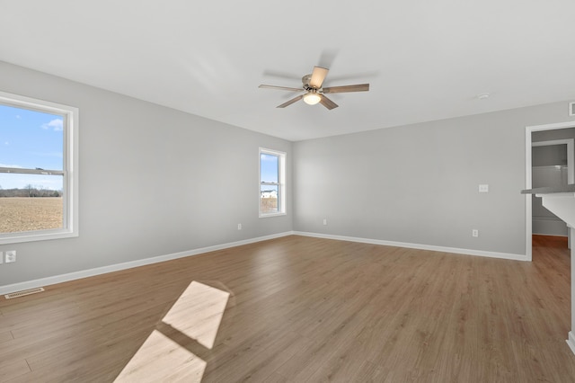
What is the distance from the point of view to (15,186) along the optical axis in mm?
3039

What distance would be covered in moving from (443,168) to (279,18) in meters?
4.29

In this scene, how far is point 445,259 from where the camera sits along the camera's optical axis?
4344mm

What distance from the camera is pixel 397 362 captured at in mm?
1680

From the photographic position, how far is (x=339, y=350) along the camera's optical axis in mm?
1816

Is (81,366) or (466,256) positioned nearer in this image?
(81,366)

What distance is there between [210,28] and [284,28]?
0.66 meters

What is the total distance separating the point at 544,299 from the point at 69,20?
526cm

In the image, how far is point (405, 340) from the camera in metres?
1.94

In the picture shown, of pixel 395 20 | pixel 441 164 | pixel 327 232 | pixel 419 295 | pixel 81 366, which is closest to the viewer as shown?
pixel 81 366

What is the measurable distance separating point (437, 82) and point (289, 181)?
14.1 ft

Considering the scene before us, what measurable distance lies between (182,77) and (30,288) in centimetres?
307

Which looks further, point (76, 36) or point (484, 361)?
point (76, 36)

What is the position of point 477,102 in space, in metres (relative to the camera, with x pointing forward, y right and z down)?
(4.09, 3.04, -1.42)

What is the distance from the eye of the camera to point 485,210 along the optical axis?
456cm

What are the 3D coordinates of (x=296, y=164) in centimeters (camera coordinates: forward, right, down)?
(703, 23, -73)

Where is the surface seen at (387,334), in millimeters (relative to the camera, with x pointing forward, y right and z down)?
(2012, 789, 1129)

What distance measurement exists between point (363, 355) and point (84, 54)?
151 inches

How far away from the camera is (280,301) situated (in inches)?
104

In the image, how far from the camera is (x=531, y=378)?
153 cm

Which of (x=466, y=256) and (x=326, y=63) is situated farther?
(x=466, y=256)

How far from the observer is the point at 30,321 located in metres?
2.24

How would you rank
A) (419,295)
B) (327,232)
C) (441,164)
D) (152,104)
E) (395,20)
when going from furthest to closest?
(327,232) → (441,164) → (152,104) → (419,295) → (395,20)
